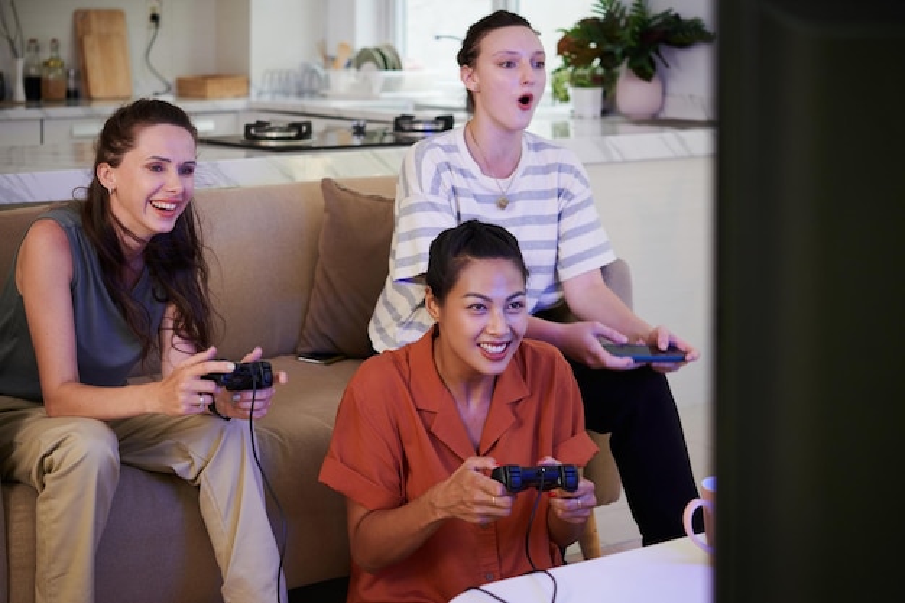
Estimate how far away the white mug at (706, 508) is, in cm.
157.1
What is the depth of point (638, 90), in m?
4.38
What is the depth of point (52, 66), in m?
5.58
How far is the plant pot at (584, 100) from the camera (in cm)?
438.7
